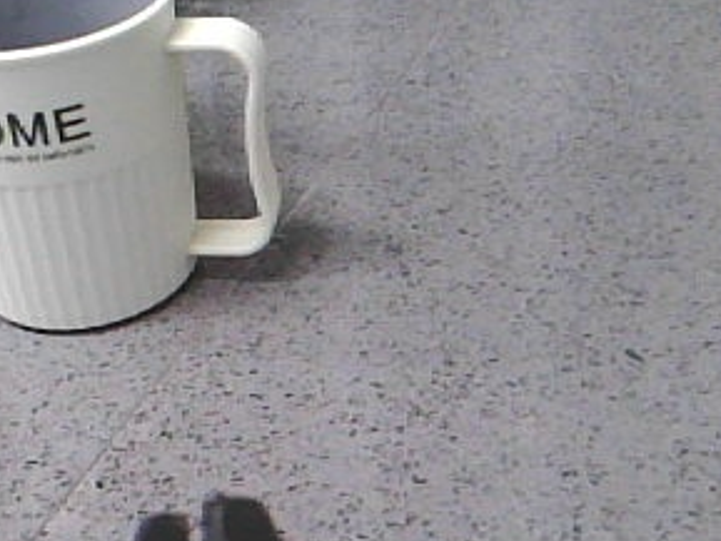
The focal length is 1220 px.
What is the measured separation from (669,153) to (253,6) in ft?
0.74

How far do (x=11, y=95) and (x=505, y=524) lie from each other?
0.548 feet

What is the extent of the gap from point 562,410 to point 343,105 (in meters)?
0.19

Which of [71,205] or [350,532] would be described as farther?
[71,205]

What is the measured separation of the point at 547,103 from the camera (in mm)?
473

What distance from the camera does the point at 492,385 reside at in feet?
1.12

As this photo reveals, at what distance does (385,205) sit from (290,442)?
12.1cm

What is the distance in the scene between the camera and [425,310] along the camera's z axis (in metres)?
0.37

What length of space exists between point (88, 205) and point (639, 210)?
0.18 metres

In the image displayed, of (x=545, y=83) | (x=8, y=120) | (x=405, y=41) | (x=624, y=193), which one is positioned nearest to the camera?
(x=8, y=120)

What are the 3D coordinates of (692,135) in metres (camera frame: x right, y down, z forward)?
(0.114, -0.047, 0.447)

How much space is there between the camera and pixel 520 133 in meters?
0.46

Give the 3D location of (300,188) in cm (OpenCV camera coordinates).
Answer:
(-2.1, -2.9, 43.4)

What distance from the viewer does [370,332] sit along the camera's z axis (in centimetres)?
36.2

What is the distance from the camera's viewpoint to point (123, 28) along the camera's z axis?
32.1cm

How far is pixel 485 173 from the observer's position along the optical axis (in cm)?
43.4

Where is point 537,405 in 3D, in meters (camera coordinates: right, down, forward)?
(0.046, 0.036, 0.333)

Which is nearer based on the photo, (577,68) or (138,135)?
(138,135)

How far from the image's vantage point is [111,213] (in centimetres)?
34.7

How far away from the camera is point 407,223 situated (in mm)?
411

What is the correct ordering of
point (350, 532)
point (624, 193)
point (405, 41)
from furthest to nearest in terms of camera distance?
point (405, 41) → point (624, 193) → point (350, 532)

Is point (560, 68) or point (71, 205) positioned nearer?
point (71, 205)

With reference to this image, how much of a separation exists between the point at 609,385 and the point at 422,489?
6.4 cm
